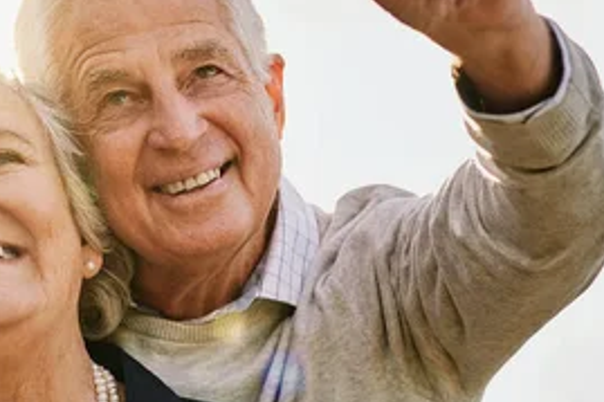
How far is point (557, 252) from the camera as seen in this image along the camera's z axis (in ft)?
8.83

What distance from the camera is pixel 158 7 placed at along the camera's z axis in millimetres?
3077

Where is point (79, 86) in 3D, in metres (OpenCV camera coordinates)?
(-0.40, -0.20, 3.08)

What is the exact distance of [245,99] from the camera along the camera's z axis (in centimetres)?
313

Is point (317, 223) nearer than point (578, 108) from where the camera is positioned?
No

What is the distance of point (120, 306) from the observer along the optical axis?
3.16 metres

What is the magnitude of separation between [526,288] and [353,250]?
1.57ft

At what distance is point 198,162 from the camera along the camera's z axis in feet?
10.00

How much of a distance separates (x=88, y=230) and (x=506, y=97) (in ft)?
2.75

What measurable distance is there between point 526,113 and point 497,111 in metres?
0.07

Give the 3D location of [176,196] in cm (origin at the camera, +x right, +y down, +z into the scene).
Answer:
(-22, -1, 307)

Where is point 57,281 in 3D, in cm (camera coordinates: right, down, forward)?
(-40, 13, 284)

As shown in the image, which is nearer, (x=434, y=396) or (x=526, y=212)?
(x=526, y=212)

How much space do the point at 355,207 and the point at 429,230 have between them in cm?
52

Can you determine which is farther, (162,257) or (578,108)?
(162,257)

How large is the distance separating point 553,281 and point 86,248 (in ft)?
2.66

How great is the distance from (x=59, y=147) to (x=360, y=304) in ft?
1.98

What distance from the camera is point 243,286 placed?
323 cm

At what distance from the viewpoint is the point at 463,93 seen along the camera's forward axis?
8.37 ft

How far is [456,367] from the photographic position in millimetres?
3086

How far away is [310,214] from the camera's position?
11.2 feet
